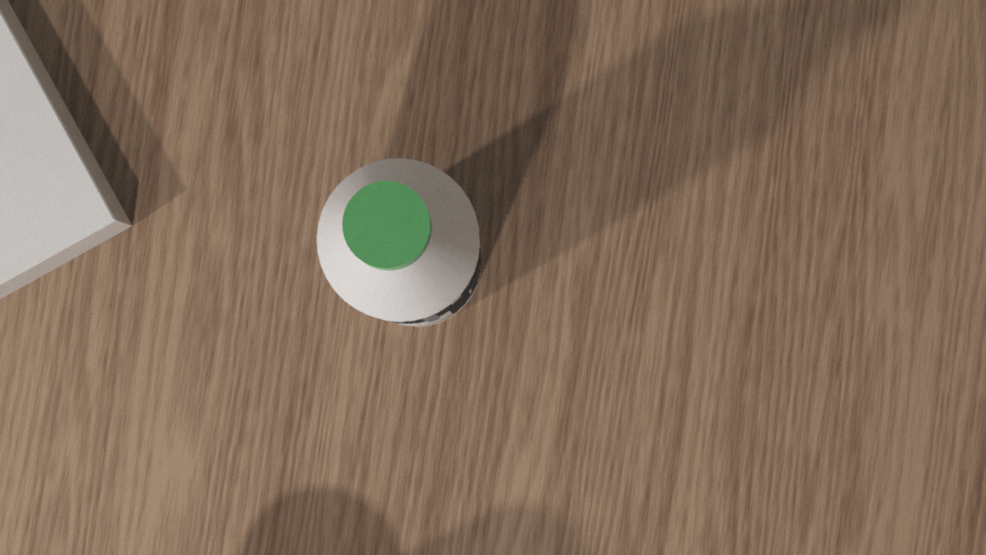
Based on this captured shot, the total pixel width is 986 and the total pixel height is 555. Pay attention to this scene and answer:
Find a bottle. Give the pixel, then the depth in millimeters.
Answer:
(400, 243), 418 millimeters

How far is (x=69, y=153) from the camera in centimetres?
57.6

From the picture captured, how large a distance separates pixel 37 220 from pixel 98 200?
30mm

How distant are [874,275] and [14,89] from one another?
0.422 m

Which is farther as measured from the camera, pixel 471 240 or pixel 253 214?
pixel 253 214

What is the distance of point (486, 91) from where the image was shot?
0.606 m

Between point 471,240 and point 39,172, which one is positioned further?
point 39,172

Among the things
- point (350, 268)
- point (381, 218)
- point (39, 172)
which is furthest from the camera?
point (39, 172)

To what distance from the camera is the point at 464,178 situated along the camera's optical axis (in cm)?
60.3

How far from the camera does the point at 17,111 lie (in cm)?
57.7

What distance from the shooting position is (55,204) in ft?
1.885

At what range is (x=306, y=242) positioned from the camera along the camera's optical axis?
601 mm

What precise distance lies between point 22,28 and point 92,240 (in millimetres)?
113

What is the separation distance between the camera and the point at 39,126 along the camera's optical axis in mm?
577

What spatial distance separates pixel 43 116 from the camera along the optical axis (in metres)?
0.577

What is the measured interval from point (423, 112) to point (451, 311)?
11.1 cm

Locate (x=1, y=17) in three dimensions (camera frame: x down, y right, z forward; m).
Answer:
(-0.123, -0.232, 0.580)

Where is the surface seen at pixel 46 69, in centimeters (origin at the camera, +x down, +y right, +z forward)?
(-10.2, -22.0, 60.6)
